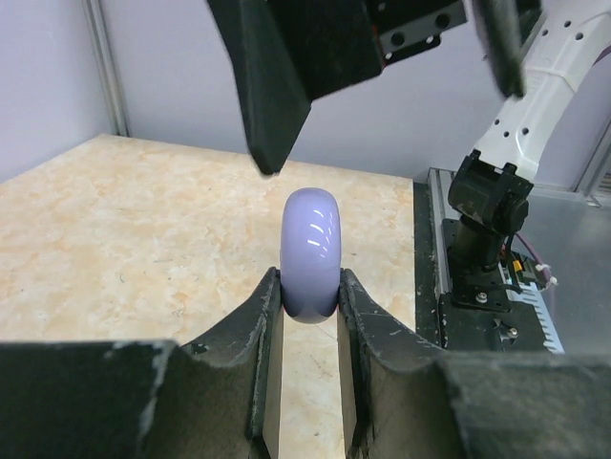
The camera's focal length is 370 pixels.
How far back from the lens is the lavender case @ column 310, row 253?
Approx. 11.6 cm.

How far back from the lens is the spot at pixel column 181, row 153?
Approx. 78.5 cm.

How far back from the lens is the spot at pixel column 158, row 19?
Approx. 74.4 cm.

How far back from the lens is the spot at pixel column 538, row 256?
Approx. 53.6 cm.

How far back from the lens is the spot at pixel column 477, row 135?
Approx. 73.0 cm.

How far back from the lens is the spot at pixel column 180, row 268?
Approx. 48.5 cm.

